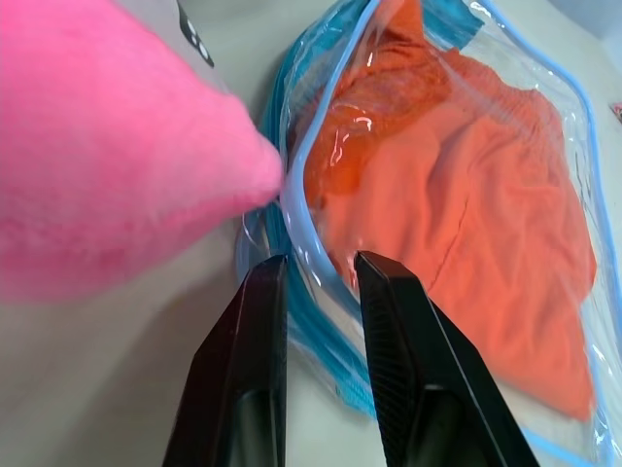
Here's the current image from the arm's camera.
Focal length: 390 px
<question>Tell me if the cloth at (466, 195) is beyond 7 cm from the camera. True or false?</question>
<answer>True.</answer>
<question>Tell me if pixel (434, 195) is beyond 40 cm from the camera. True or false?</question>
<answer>False.</answer>
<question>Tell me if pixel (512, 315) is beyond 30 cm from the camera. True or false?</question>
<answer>False.</answer>
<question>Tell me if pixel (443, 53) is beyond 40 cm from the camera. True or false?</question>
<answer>False.</answer>
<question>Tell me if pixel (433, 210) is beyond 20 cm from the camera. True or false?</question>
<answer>False.</answer>
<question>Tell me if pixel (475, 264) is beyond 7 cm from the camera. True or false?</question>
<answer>True.</answer>
